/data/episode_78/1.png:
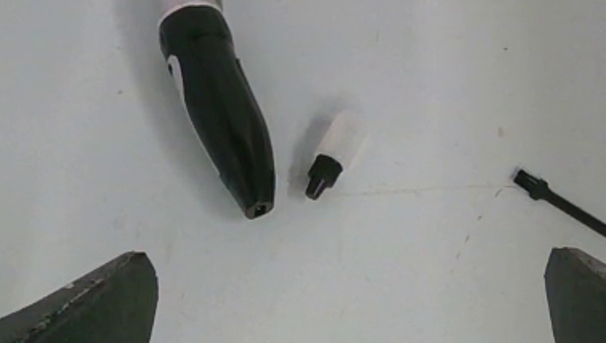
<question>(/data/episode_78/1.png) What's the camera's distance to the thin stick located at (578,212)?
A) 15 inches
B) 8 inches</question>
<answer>A)</answer>
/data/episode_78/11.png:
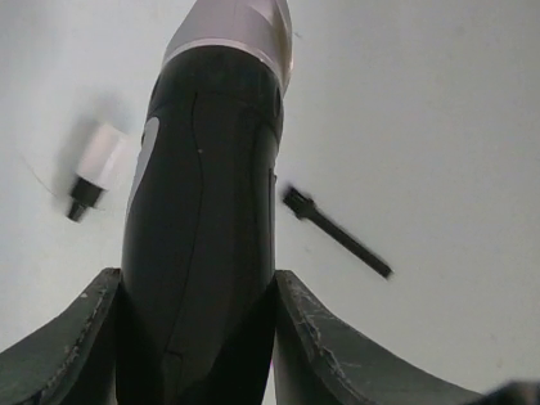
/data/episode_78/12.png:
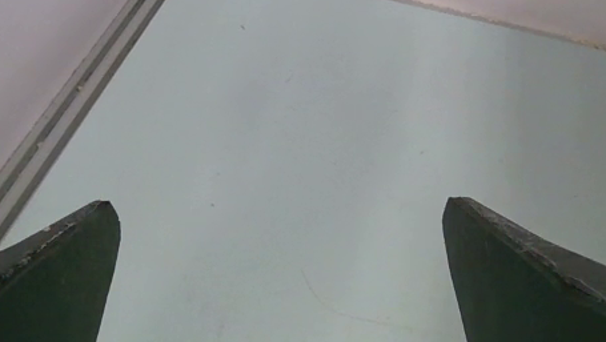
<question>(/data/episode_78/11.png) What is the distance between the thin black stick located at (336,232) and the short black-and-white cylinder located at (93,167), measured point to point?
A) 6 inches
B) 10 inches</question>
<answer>A)</answer>
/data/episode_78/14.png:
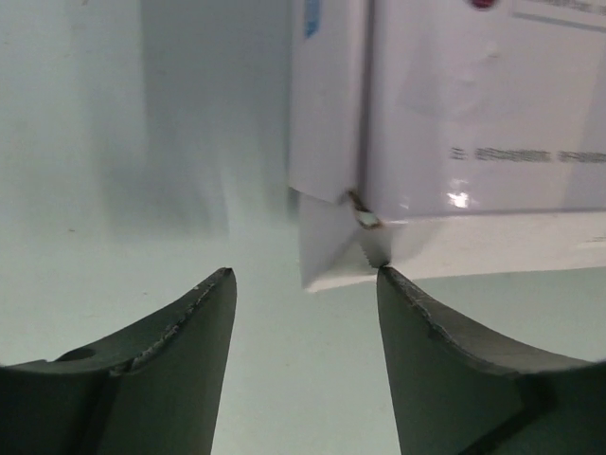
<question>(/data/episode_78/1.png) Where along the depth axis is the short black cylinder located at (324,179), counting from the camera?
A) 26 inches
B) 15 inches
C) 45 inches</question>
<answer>B)</answer>
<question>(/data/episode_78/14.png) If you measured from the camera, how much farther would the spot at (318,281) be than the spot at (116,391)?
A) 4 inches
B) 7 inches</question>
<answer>A)</answer>
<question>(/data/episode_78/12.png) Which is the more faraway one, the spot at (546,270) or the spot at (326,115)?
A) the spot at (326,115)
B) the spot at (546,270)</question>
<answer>A)</answer>
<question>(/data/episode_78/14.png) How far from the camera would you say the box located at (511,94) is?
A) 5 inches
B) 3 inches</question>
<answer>A)</answer>
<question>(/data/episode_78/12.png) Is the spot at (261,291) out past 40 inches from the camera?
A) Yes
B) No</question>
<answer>B)</answer>
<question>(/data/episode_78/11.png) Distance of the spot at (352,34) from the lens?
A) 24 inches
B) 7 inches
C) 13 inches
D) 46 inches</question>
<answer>C)</answer>
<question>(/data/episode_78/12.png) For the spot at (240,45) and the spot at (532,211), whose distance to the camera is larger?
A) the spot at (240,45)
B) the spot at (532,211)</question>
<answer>A)</answer>
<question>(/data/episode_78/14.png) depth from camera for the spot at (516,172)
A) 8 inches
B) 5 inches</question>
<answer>B)</answer>
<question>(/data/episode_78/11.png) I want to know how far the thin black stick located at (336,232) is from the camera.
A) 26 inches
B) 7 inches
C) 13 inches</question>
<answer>C)</answer>
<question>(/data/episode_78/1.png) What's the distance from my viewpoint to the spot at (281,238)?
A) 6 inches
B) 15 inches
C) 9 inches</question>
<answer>B)</answer>
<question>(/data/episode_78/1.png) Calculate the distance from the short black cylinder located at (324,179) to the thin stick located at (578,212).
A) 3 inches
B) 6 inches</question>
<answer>B)</answer>
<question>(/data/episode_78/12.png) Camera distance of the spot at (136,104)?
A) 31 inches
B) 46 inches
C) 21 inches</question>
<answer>C)</answer>
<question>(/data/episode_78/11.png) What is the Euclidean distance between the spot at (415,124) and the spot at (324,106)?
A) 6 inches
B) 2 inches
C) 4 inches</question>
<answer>B)</answer>
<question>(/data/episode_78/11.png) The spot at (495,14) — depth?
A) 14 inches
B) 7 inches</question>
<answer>A)</answer>
